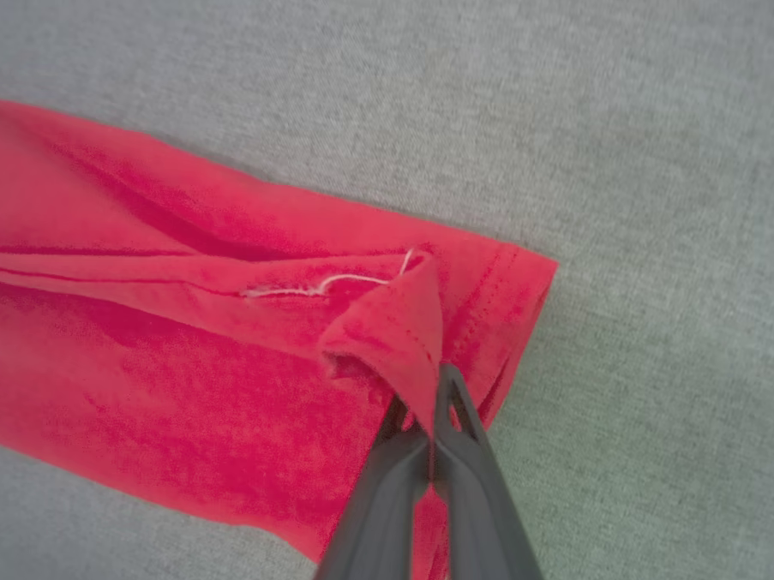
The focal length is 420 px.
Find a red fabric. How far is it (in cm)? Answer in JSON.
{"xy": [84, 251], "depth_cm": 14.7}
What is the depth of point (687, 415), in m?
0.13
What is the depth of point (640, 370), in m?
0.13
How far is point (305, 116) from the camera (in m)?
0.15
